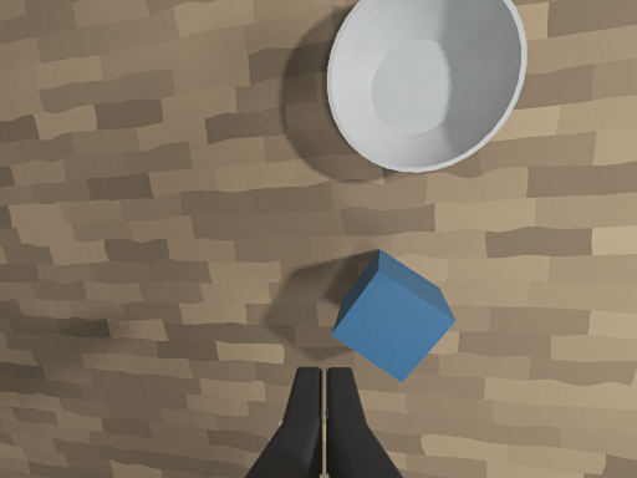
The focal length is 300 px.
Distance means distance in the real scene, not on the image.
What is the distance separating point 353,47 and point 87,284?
354 mm

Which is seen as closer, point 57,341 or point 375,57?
point 375,57

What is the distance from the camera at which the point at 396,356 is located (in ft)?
0.687

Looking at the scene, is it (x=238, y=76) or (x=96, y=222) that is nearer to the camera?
(x=238, y=76)

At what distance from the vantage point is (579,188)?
0.218 m

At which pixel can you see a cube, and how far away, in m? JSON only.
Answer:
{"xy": [392, 316], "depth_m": 0.204}

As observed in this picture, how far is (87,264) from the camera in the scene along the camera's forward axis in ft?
1.065

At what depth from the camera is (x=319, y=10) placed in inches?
8.98

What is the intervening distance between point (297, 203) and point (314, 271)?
0.063m

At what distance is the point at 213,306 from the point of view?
0.303 metres

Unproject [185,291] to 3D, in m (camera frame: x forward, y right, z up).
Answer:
(0.306, -0.135, -0.054)

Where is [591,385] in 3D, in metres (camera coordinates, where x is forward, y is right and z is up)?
(0.244, 0.221, -0.118)

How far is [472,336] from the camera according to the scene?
10.07 inches

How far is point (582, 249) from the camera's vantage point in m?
0.225

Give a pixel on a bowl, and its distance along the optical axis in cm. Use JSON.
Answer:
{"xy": [426, 79], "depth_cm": 21.9}

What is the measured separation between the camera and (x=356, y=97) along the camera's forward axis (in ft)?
0.734

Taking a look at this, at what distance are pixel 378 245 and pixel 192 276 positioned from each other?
0.186 m

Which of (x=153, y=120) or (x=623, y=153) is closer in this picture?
(x=623, y=153)

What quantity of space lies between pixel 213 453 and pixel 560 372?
360mm
